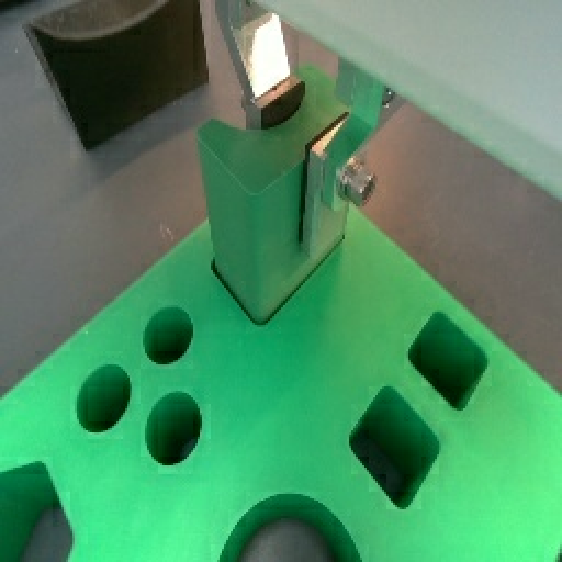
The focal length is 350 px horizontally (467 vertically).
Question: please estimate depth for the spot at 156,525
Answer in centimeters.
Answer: approx. 12.3 cm

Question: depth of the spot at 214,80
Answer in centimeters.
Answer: approx. 32.5 cm

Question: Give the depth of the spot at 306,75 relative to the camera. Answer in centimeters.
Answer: approx. 14.8 cm

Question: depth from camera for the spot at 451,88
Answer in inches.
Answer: approx. 2.4 in

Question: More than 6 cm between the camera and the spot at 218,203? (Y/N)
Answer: Y

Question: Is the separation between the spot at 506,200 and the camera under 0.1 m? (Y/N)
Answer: N

